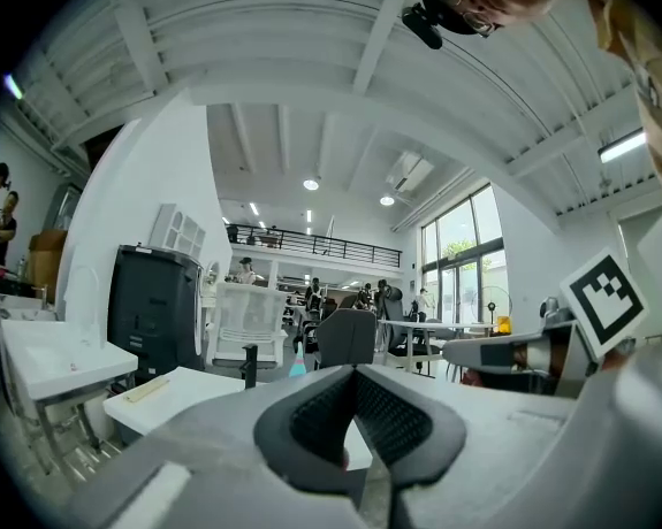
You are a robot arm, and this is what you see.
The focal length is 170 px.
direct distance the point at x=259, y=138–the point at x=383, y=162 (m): 4.0
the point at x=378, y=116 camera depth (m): 1.1
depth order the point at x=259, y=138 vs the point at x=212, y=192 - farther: point at x=259, y=138
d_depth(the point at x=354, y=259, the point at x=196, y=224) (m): 3.7
